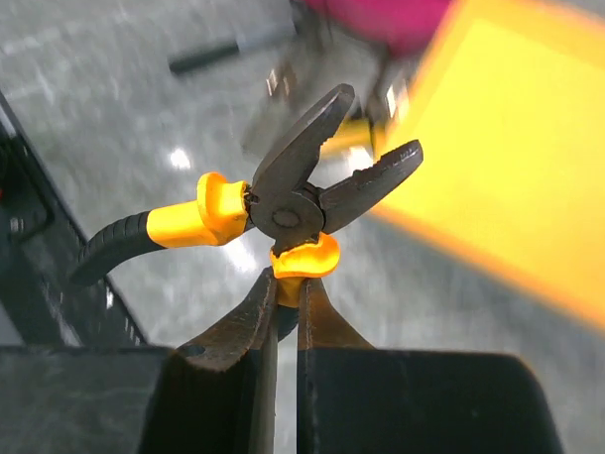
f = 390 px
farthest of point x=247, y=51 and point x=524, y=28	point x=247, y=51
est. distance point x=74, y=133 to point x=73, y=153	0.023 metres
distance camera to point x=73, y=153	0.451 metres
point x=279, y=114 distance from viewpoint	0.417 metres
point x=38, y=157 range from camera	0.458 metres
point x=247, y=51 to point x=227, y=124 dist	0.084 metres
spatial distance point x=38, y=157 to point x=524, y=28	0.502 metres
point x=74, y=133 depth	0.453 metres
